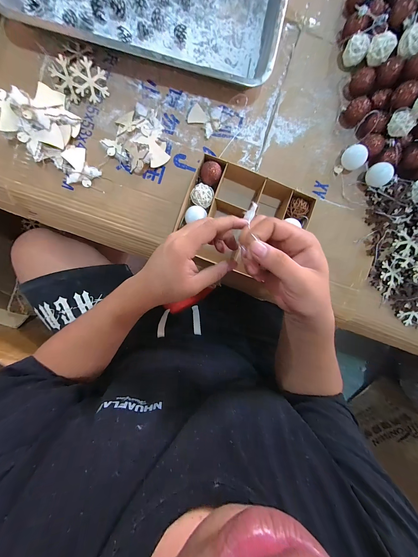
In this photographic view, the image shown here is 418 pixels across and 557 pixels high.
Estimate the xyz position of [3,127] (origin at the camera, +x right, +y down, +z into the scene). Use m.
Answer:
(-0.324, -0.237, 0.331)

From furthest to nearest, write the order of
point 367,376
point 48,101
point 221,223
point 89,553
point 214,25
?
point 367,376, point 214,25, point 48,101, point 221,223, point 89,553

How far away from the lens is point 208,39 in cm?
37.4

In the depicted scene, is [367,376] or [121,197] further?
[367,376]

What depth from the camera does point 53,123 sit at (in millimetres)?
340

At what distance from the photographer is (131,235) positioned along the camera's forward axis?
1.283 ft

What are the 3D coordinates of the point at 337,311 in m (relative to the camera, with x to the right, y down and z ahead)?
(0.255, 0.065, 0.416)

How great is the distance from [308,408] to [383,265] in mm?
300

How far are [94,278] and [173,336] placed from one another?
0.212 metres

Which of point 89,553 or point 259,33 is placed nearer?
point 89,553

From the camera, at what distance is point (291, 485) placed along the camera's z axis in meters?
0.201

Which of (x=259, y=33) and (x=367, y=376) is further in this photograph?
(x=367, y=376)

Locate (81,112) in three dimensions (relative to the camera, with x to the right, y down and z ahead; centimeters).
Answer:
(-22.4, -29.2, 36.8)

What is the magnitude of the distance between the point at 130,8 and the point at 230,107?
22.7 centimetres

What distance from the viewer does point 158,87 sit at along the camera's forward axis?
37.5cm

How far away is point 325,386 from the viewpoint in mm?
340

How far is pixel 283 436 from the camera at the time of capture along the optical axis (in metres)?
0.248

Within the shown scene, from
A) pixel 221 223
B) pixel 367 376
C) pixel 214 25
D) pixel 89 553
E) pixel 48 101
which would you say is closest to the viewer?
pixel 89 553

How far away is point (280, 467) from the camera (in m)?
0.214

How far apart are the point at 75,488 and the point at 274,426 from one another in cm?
20.9

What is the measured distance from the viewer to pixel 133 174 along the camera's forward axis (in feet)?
1.238

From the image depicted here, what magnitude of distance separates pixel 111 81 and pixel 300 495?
0.627 m

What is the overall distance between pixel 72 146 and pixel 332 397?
610 millimetres
